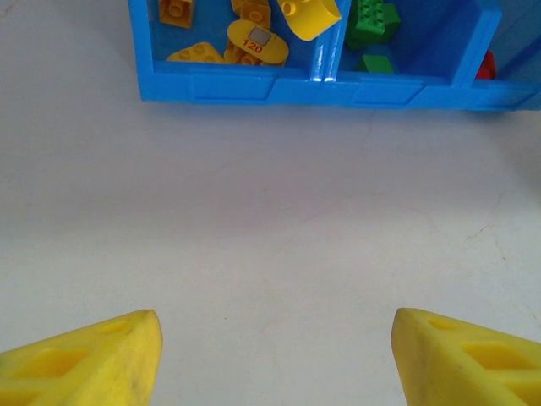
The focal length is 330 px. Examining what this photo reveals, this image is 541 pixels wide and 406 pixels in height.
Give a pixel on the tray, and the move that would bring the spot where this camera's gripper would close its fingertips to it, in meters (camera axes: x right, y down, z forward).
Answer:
(254,89), offset (-0.016, -0.131, 0.189)

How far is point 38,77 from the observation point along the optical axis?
0.29 metres

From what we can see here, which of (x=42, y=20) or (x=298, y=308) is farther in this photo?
(x=42, y=20)

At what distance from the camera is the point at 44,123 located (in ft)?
0.89

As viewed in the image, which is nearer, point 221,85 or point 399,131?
point 221,85

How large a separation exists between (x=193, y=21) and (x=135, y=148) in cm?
16.4

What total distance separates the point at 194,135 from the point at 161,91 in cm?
4.9

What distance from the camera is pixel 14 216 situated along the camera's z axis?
0.787 ft

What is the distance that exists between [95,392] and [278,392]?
20.4 centimetres

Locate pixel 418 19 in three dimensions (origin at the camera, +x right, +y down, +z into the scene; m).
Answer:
(0.166, -0.207, 0.372)

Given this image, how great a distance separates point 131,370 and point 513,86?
0.43 meters

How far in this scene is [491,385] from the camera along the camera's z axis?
2.19 inches

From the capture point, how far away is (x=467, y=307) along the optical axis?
0.979ft

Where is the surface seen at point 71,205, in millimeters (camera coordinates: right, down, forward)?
(-153, 3, 252)

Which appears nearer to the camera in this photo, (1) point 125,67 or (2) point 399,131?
(1) point 125,67

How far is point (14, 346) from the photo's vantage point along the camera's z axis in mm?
211

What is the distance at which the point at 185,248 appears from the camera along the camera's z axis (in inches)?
10.24

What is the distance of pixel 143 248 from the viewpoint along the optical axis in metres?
0.25
